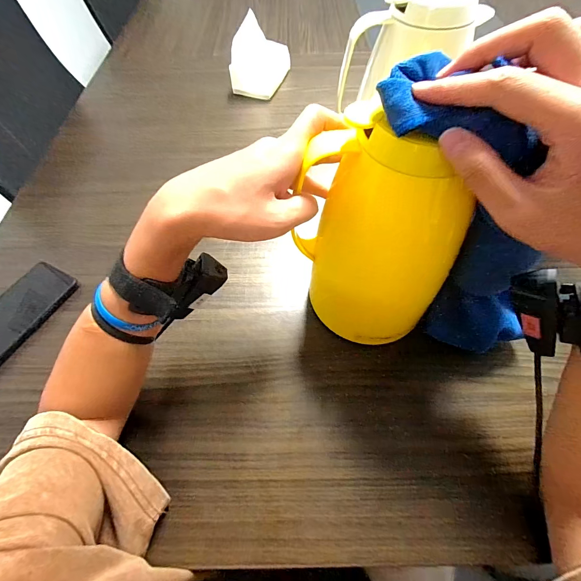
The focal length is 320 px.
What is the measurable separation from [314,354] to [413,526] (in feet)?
0.630

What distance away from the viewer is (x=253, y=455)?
1.154 feet

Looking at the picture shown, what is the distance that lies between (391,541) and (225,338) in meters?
0.274

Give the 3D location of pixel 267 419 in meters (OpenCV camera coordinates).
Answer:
(-0.026, 0.146, 0.368)

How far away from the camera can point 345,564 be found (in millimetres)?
309

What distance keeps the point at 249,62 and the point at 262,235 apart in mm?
610

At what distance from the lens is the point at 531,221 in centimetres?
17.5

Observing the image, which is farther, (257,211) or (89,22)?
(89,22)

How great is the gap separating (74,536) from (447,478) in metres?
0.326

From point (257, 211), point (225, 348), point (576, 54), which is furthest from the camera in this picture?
point (225, 348)

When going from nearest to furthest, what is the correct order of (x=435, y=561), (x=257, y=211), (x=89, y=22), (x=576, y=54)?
(x=576, y=54), (x=257, y=211), (x=435, y=561), (x=89, y=22)

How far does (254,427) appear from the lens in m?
0.365

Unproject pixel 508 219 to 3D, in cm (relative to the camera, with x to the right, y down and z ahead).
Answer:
(12.7, -4.2, 18.1)

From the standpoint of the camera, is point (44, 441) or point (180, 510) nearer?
point (44, 441)

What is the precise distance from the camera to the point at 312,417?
0.365 m

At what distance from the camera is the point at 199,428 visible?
1.187ft

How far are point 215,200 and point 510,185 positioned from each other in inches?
7.33

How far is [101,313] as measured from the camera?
0.863ft

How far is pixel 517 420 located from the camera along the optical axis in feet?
1.161

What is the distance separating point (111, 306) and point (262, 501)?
0.797 feet

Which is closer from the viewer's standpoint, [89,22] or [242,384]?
[242,384]

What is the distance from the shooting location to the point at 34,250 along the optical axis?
584mm

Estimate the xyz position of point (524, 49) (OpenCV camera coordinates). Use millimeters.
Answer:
(125, -129, 162)
